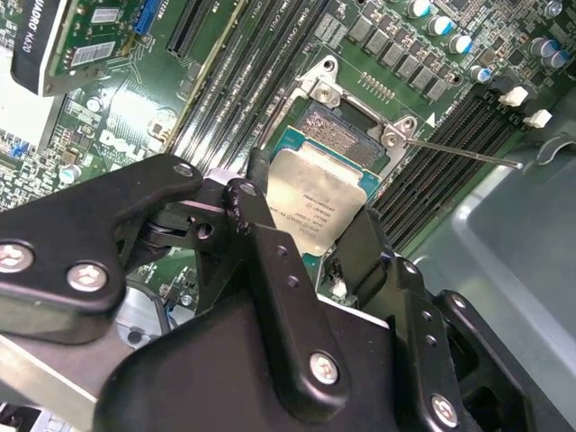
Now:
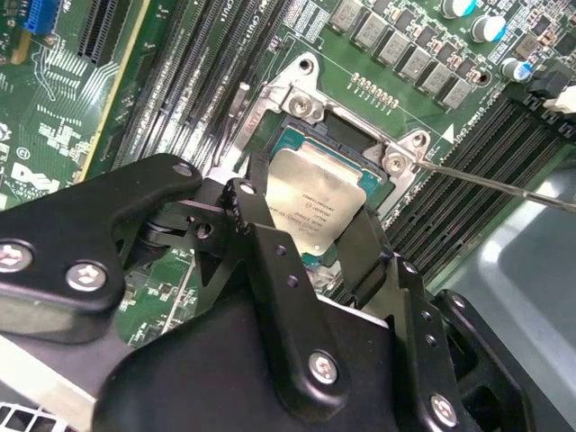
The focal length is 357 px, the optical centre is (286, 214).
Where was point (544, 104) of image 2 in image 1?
[499, 99]
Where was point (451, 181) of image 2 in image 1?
[433, 154]
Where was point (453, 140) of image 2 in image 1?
[434, 125]
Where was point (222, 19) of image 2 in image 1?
[271, 29]
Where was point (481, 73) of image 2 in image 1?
[455, 75]
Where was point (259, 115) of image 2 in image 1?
[292, 100]
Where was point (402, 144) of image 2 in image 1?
[396, 126]
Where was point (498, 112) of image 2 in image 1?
[466, 105]
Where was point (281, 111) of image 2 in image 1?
[308, 97]
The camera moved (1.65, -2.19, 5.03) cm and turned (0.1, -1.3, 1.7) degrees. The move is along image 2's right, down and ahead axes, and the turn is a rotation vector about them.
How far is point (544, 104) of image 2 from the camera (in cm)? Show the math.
Match in image 1: (499, 99)
Lens distortion: small
Without the rotation = (499, 99) rotated by (-0.1, 1.3, -1.7) degrees = (506, 92)
Disparity in x = 506 - 544 = -38 px
Pixels from centre = 506 - 286 = 220 px
Depth = (focal length * move right - pixels from centre * move ahead) / disparity = (357 * 1.65 - 220 * 5.03) / (-38) = (589.05 - 1106.6) / (-38) = -517.55 / (-38) = 13.6 cm
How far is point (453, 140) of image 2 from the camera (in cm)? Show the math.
Match in image 1: (434, 125)
Lens distortion: small
Without the rotation = (434, 125) rotated by (-0.1, 1.3, -1.7) degrees = (441, 120)
Disparity in y = 120 - 140 = -20 px
Pixels from centre = 120 - 214 = -94 px
Depth = (focal length * move down - pixels from centre * move ahead) / disparity = (357 * (-2.19) - (-94) * 5.03) / (-20) = (-781.83 - (-472.82)) / (-20) = -309.01 / (-20) = 15.5 cm
